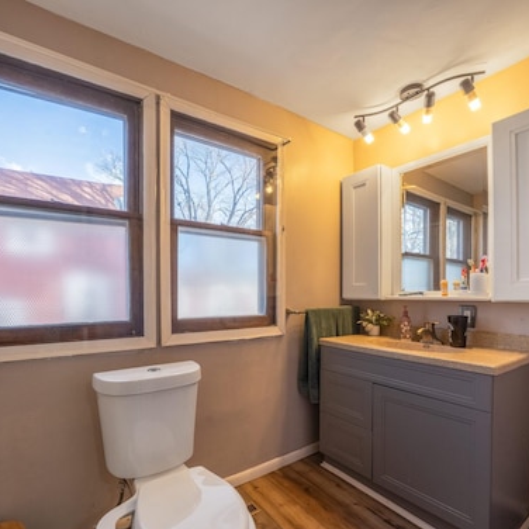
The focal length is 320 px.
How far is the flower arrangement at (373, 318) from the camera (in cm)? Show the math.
Edges: (359, 317), (392, 319)
True span ≈ 23.9 cm
Span in pixels = √((392 − 359)² + (319 − 317)²) = 33 px
Depth = focal length × true span ÷ span in pixels = 320 × 23.9 ÷ 33 = 231.8 cm
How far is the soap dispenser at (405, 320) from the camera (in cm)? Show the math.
Edges: (404, 305), (406, 340)
True span ≈ 23.4 cm
Span in pixels = √((406 − 404)² + (340 − 305)²) = 35 px
Depth = focal length × true span ÷ span in pixels = 320 × 23.4 ÷ 35 = 213.9 cm
